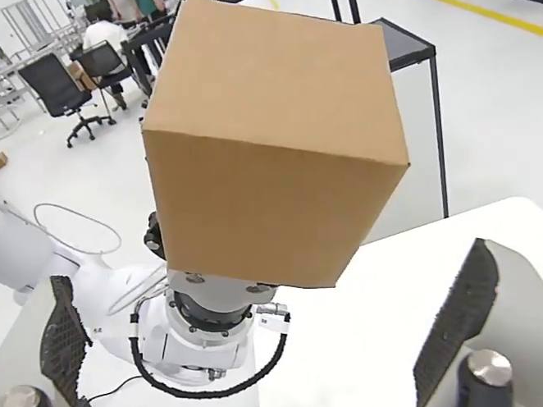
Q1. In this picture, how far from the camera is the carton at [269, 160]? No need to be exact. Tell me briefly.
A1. It's roughly 120 mm from the lens.

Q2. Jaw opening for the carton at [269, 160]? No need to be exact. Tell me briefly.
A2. Roughly 80 mm.

